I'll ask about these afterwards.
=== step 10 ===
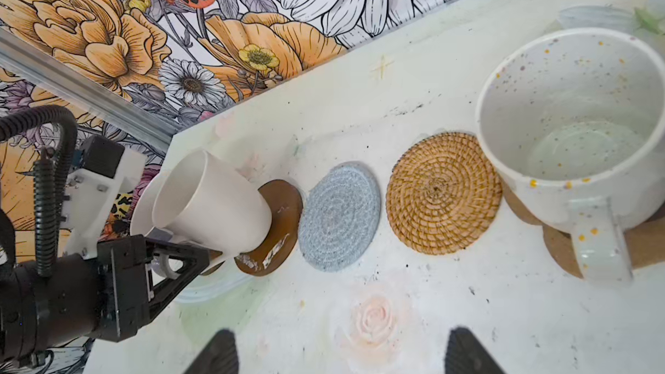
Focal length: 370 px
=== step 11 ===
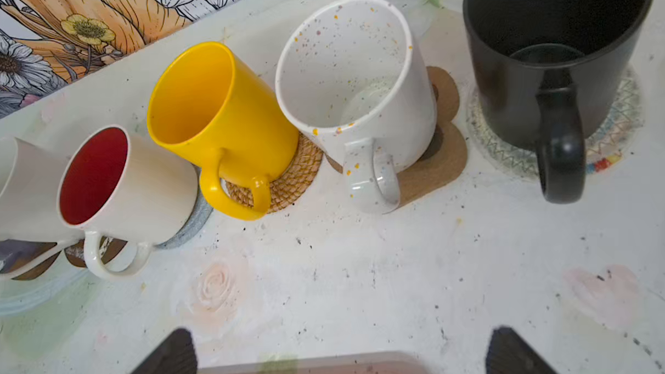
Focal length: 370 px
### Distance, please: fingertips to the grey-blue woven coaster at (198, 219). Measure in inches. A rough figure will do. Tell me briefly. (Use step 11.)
approx 11 in

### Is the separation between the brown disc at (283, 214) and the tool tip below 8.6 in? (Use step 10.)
no

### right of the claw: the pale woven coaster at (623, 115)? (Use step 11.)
yes

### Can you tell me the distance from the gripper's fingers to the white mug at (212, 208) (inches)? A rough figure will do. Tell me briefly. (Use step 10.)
About 11 in.

